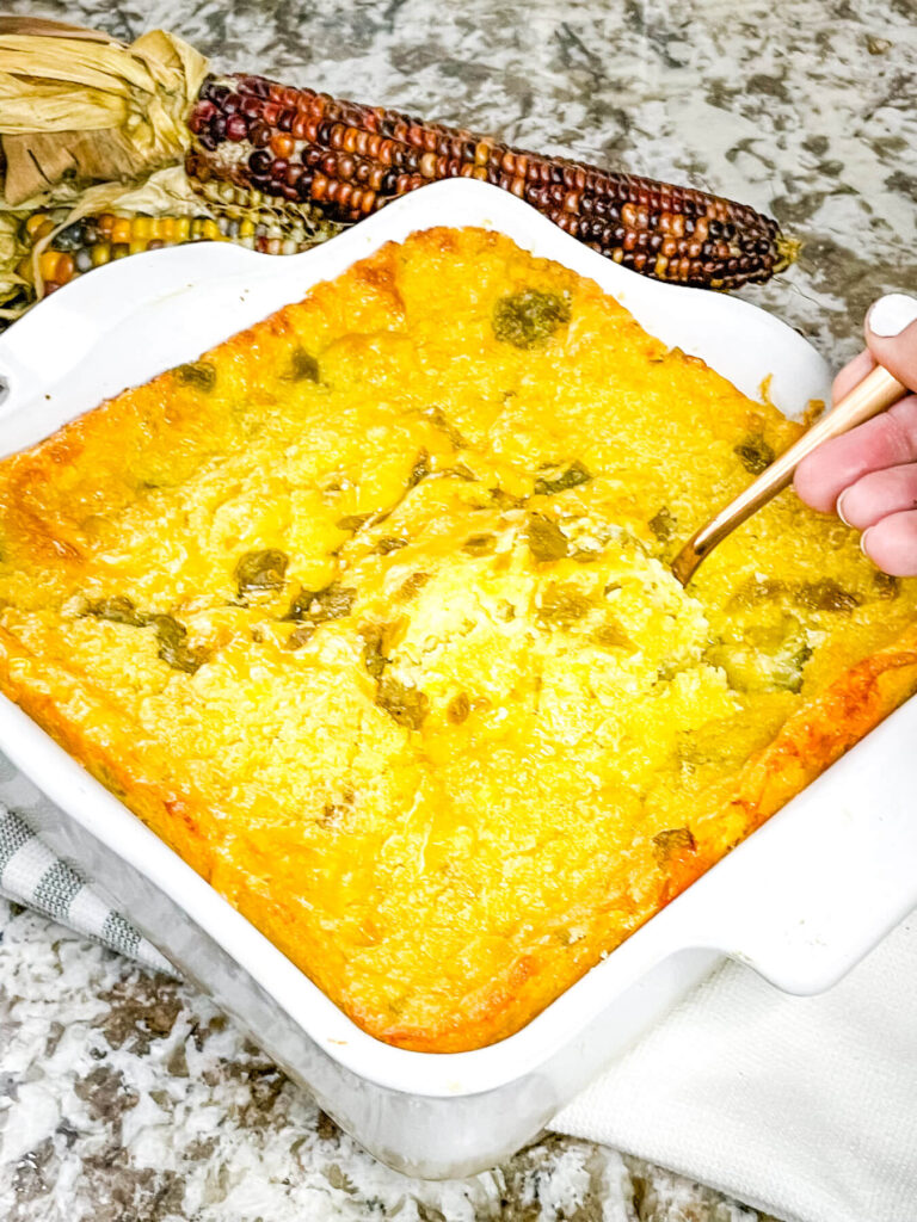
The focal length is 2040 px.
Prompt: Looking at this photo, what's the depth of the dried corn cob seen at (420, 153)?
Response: 72.4 centimetres.

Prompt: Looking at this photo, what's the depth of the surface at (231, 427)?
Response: 61.6 centimetres.

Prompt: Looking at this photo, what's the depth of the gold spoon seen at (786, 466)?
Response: 56.4 centimetres.

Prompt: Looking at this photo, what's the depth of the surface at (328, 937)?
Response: 50.9 centimetres.

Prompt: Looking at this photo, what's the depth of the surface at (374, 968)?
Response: 50.8 centimetres.

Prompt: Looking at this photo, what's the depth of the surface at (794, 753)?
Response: 53.9 centimetres.

